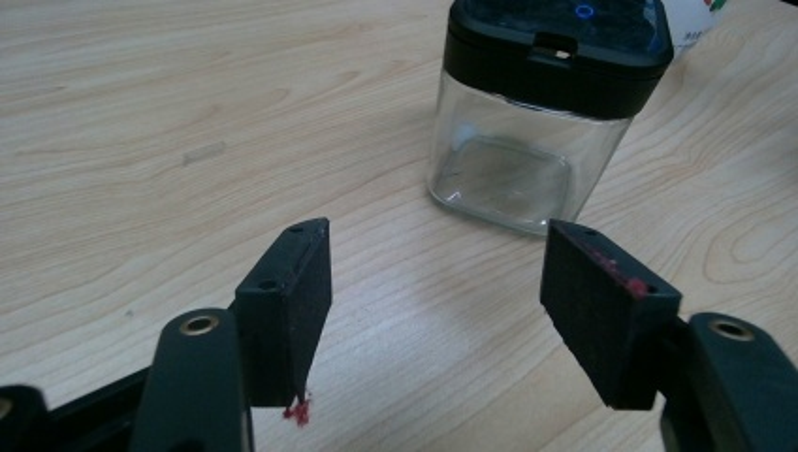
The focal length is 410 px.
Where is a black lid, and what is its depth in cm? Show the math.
Location: (533, 51)
Edges: (445, 59), (670, 59)
Apparent size = 670 − 445 = 225 px
Physical size ≈ 7.5 cm
Depth = focal length × physical size ÷ apparent size = 410 × 7.5 ÷ 225 = 13.7 cm
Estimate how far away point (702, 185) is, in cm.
22.0
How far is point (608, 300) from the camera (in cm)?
7.6
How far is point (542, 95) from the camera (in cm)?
14.5
